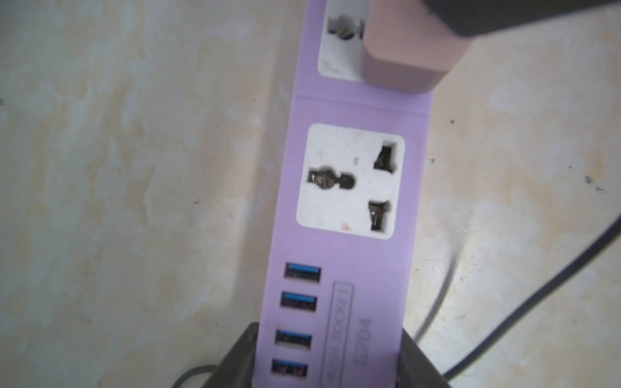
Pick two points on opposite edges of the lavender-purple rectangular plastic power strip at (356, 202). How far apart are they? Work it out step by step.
Actual size: about 4.4 cm
Edges: (278, 192), (417, 211)
Size in the image = sqrt((417 - 278)^2 + (211 - 192)^2) = 140 px
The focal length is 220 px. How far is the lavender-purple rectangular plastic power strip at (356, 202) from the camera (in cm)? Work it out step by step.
Distance from the camera = focal length * actual size / size in the image = 220 * 4.4 / 140 = 6.9 cm
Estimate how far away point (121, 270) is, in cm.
9.8
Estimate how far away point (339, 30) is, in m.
0.072
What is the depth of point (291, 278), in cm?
7.0
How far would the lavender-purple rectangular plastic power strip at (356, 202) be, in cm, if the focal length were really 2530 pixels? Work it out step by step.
Distance from the camera = focal length * actual size / size in the image = 2530 * 4.4 / 140 = 79.5 cm
